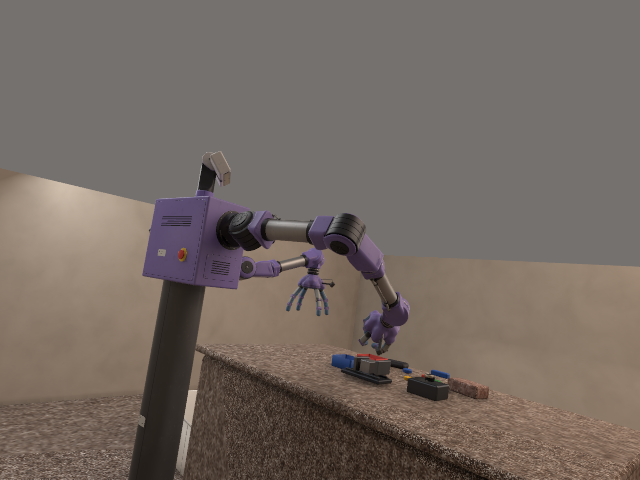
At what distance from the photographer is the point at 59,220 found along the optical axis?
320.9 centimetres

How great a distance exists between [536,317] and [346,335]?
94.24 inches

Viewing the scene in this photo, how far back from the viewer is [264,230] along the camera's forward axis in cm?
129.0

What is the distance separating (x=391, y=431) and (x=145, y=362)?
10.111ft

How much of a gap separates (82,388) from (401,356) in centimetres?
340.2

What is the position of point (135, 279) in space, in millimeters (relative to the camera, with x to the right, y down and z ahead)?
(-1636, 350, 3613)

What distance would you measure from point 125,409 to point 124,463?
95.3 cm

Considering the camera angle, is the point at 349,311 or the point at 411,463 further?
the point at 349,311

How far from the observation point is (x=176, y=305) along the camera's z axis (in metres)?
1.410

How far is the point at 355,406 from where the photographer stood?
1376 millimetres

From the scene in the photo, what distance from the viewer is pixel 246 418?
1.783 metres

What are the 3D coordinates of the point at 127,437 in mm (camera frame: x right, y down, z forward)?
(-1286, 1319, 2722)

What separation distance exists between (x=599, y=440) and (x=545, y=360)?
9.330 feet

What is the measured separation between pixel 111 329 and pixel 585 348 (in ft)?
13.744

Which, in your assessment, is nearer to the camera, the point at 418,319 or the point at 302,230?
the point at 302,230

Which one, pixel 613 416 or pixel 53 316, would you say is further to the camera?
pixel 613 416

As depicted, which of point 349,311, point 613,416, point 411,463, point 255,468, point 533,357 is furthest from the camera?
point 349,311

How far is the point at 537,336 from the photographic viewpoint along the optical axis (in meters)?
3.976

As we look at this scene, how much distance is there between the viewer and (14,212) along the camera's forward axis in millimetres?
3012

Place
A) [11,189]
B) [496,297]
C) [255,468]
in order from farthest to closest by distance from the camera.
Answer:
[496,297], [11,189], [255,468]

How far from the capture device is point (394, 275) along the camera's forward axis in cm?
530.4

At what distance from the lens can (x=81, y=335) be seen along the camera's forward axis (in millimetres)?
3324

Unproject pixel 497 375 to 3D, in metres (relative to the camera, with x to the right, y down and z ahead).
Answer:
(1.820, 1.389, 4.178)
